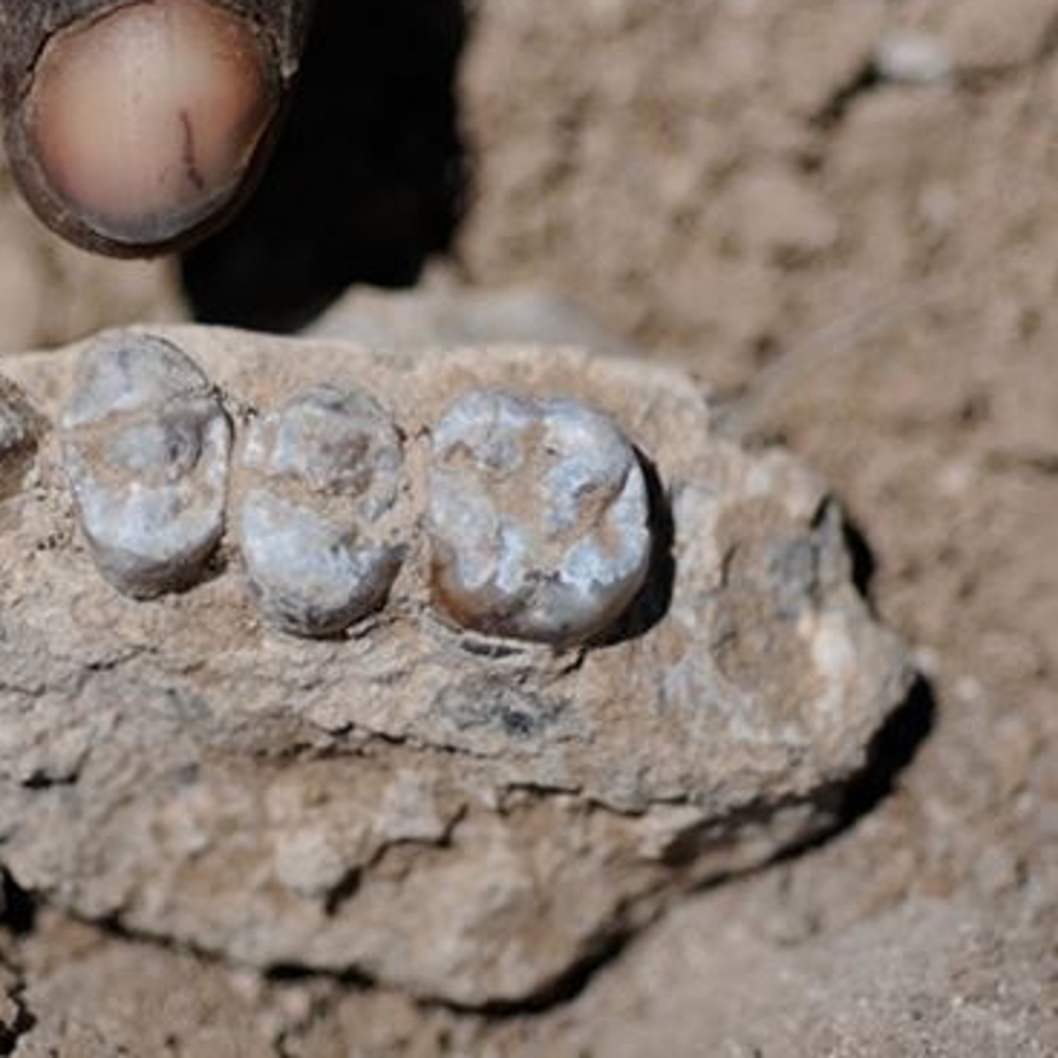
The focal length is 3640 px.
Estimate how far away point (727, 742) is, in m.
0.18
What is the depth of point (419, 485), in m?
0.17
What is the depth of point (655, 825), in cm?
18.0
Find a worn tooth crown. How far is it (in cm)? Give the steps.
Pixel: (534, 517)
Opposite edges: (494, 390), (572, 641)
Size in the image = √((572 − 494)² + (641 − 390)²) = 263 px
Physical size ≈ 1.2 cm
Depth = focal length × physical size / size in the image = 3640 × 1.2 / 263 = 16.6 cm
